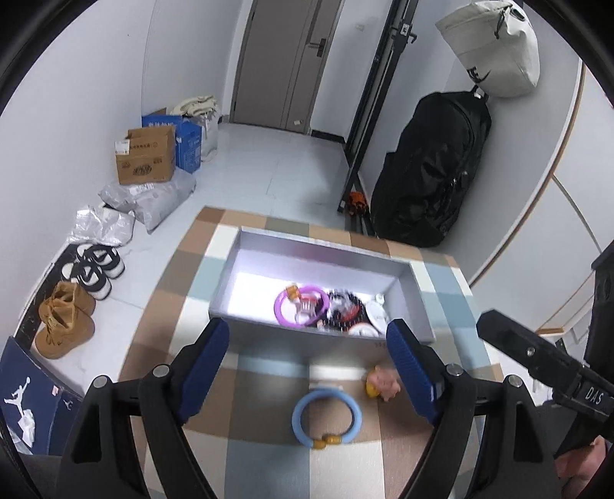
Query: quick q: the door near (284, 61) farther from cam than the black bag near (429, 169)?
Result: Yes.
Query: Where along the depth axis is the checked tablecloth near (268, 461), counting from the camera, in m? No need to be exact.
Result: 0.13 m.
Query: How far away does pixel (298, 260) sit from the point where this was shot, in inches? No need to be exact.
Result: 9 in.
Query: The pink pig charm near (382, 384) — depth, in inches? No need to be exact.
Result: 7 in.
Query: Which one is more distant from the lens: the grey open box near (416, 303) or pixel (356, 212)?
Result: Pixel (356, 212).
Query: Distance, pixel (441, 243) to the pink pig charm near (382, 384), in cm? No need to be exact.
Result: 51 cm.
